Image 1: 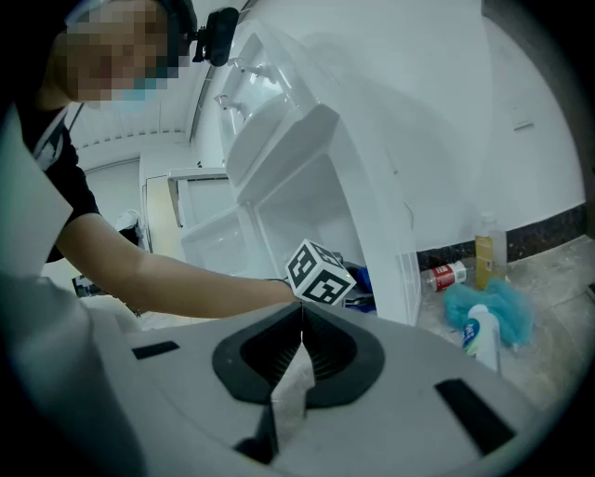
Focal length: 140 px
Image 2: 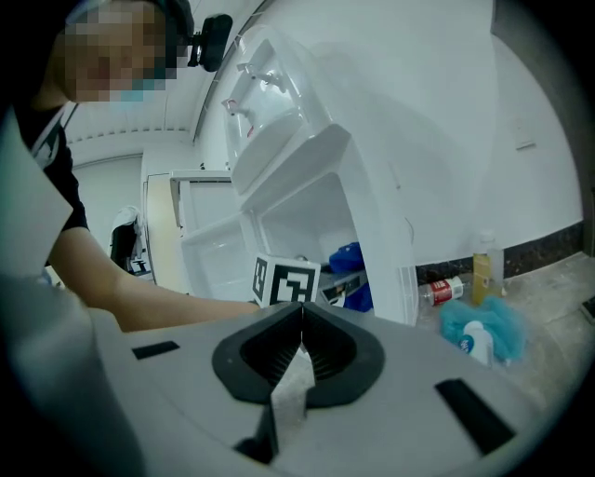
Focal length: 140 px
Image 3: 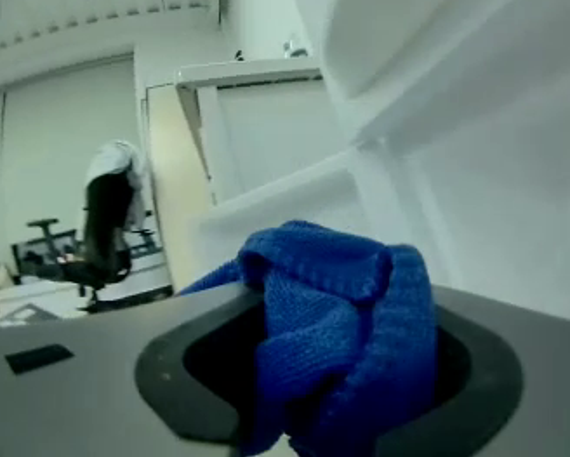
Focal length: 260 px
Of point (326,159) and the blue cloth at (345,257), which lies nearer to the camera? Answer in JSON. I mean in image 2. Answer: {"value": "point (326,159)"}
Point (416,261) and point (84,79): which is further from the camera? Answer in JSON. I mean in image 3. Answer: {"value": "point (84,79)"}
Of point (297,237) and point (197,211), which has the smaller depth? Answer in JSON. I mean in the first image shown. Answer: {"value": "point (297,237)"}
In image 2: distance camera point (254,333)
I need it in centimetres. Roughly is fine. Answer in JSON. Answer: {"value_cm": 6}
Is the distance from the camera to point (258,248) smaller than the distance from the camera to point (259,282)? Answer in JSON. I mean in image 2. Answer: {"value": false}
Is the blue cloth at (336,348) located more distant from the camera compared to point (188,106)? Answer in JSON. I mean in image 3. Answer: {"value": false}
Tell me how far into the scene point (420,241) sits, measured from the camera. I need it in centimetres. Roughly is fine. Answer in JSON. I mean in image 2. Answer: {"value_cm": 35}
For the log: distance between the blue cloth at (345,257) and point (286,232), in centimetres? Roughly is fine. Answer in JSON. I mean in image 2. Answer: {"value_cm": 18}
